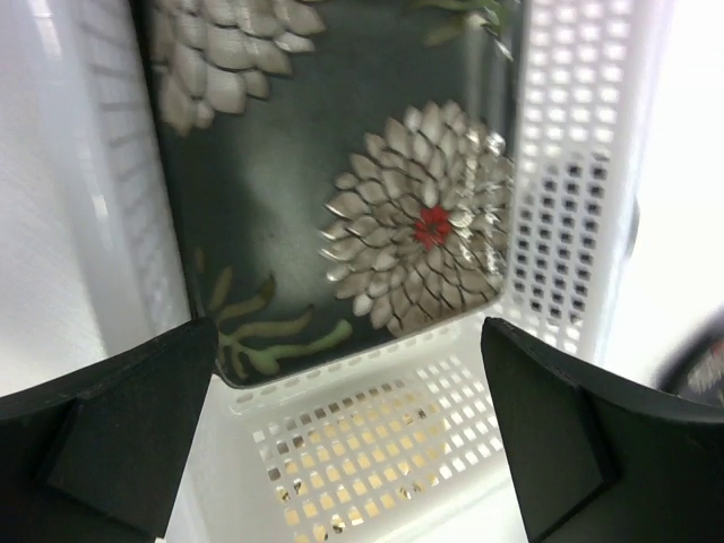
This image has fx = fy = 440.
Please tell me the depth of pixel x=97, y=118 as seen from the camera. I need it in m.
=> 0.118
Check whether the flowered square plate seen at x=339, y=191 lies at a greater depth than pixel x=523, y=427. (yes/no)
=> Yes.
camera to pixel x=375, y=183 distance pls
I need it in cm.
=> 23.3
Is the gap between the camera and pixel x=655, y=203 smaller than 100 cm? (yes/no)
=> Yes.
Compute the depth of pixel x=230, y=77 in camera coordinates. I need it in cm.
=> 18.0
